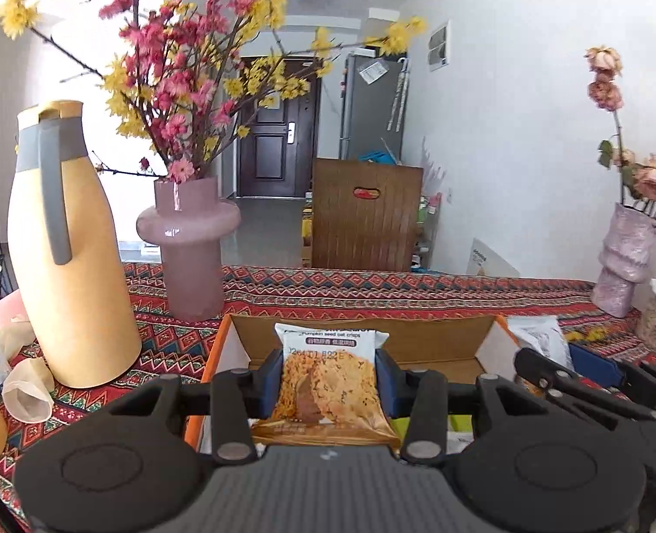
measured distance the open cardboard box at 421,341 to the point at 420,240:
182.1 cm.
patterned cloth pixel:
377,291
